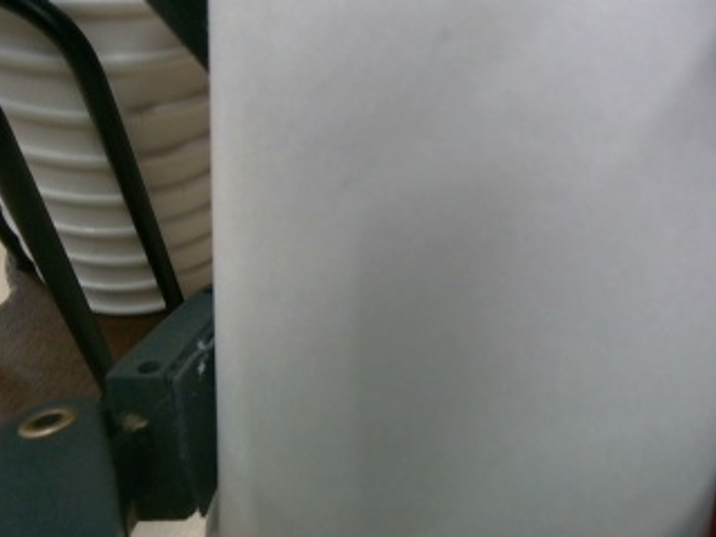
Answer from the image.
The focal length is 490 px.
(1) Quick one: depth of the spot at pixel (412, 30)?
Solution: Close to 4.4 cm.
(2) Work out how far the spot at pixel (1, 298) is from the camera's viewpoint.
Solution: Roughly 20.3 cm.
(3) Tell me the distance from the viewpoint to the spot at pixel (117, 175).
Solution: Approximately 13.9 cm.
